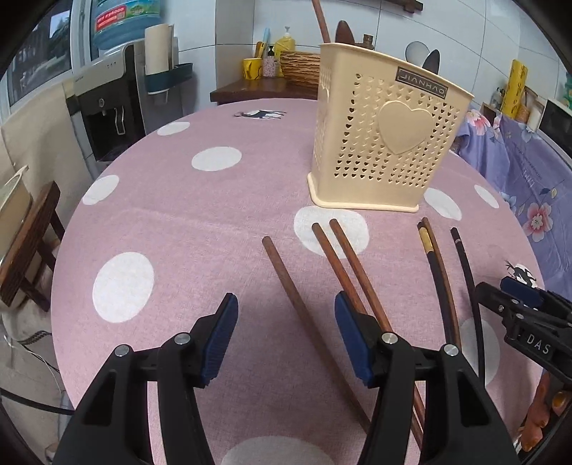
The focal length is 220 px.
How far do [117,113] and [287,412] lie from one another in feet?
2.746

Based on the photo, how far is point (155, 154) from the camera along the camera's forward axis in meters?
0.284

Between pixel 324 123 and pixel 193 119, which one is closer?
pixel 324 123

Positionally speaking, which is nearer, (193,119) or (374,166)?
(374,166)

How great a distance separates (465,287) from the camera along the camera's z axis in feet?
0.523

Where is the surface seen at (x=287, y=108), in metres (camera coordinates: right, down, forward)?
(0.004, -0.303, 0.441)

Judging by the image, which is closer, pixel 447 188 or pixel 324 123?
pixel 324 123

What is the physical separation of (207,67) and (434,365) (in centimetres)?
90.4

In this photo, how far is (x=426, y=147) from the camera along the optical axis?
0.160 meters

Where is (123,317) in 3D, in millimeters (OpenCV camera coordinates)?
(-125, 59, 126)

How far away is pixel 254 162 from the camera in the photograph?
0.265 meters

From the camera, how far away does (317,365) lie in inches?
4.75

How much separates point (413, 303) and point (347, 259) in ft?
0.223

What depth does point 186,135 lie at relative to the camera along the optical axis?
0.330 meters

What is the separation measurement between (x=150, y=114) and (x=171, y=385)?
78.3cm

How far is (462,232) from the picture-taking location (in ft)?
0.691

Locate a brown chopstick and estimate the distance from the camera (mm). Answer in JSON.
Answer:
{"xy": [286, 282], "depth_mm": 158}

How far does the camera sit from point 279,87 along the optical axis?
632 mm
